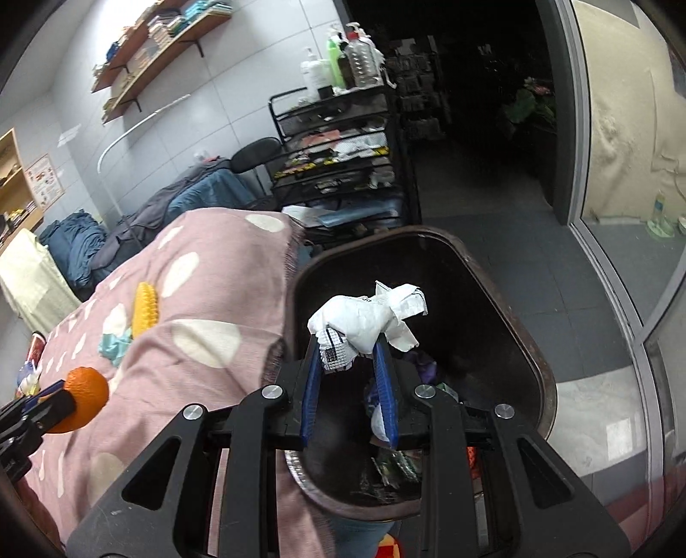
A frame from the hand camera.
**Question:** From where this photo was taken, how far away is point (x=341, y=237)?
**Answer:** Relative to the camera, point (x=341, y=237) sits at a depth of 28.3 inches.

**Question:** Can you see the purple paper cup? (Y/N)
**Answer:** N.

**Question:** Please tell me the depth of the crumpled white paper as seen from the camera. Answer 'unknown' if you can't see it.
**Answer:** From the viewpoint of this photo, the crumpled white paper is 4.6 inches away.

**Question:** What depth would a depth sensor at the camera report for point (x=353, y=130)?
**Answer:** Seen from the camera, point (x=353, y=130) lies at a depth of 25.6 inches.

